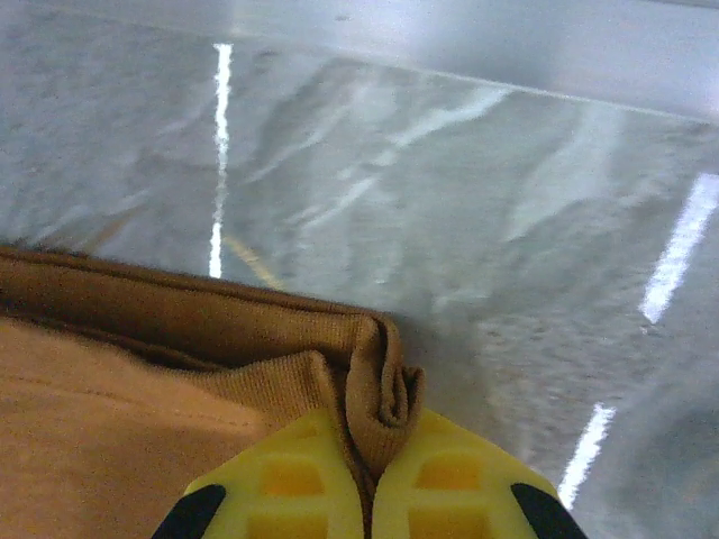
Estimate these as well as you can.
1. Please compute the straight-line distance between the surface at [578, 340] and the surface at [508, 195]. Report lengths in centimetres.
3.0 cm
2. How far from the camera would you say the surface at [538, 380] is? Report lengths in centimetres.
8.5 cm
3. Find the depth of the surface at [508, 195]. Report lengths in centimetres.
7.5 cm
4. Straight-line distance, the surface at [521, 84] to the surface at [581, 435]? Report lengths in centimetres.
6.7 cm
